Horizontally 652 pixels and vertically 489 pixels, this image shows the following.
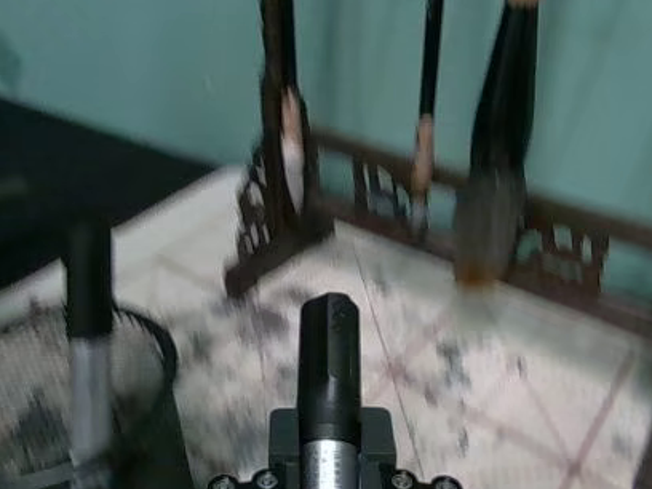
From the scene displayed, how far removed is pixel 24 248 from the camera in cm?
41.9

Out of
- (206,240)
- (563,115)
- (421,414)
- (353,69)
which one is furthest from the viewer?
(353,69)

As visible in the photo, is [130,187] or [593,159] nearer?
[593,159]

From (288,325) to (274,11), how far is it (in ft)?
0.548

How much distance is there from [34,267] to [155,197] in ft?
0.332

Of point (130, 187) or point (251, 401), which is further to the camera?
point (130, 187)

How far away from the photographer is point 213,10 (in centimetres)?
50.5

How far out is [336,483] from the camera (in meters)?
0.150

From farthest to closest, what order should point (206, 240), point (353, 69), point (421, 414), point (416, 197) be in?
point (353, 69) → point (206, 240) → point (416, 197) → point (421, 414)

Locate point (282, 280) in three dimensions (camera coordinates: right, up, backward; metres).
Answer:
(-0.027, -0.021, -0.378)

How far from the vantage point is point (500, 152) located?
27.4 centimetres

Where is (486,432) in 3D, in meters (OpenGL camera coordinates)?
(0.072, -0.085, -0.289)

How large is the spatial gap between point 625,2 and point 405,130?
164 mm

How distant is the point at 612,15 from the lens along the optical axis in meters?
0.340

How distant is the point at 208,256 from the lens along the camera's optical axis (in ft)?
1.308

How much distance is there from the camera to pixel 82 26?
614 millimetres

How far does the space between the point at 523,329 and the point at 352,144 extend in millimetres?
138

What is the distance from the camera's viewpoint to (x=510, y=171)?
0.279 meters

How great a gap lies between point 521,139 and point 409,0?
17.8 centimetres

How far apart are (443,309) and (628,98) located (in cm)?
15.8

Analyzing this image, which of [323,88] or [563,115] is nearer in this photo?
[563,115]

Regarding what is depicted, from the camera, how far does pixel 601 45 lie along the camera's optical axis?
35.1 centimetres

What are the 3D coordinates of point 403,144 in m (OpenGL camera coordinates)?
(0.056, 0.073, -0.460)
